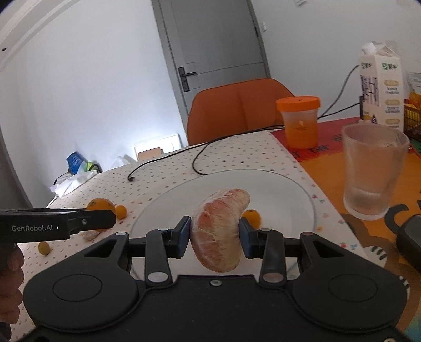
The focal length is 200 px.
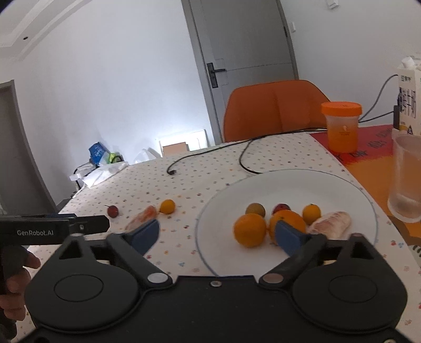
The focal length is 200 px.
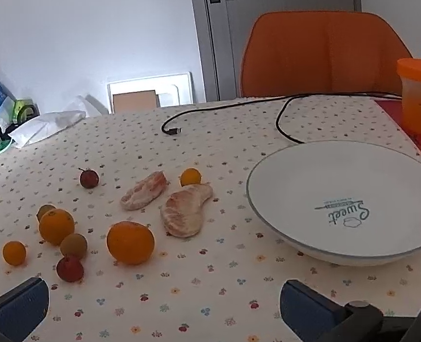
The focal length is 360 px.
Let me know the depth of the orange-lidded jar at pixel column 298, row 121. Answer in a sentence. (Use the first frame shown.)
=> It's roughly 38 centimeters from the lens.
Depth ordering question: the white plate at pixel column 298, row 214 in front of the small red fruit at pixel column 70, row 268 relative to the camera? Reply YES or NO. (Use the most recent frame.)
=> NO
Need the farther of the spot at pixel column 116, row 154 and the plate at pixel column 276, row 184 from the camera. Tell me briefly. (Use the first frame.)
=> Probably the spot at pixel column 116, row 154.
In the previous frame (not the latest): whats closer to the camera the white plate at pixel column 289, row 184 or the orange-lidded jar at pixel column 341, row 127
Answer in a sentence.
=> The white plate is in front.
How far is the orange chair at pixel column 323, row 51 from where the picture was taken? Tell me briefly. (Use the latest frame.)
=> Close to 88 centimeters.
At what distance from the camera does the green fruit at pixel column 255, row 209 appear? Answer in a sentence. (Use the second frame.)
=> It's about 24 centimeters away.
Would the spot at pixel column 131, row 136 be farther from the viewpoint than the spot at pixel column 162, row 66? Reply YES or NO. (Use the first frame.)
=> YES
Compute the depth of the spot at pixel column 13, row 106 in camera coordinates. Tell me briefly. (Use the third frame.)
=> About 186 centimeters from the camera.
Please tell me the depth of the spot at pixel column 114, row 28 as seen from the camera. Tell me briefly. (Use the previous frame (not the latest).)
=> Roughly 134 centimeters from the viewpoint.
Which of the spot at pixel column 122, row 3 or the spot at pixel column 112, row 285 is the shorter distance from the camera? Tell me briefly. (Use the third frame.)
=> Closer: the spot at pixel column 112, row 285
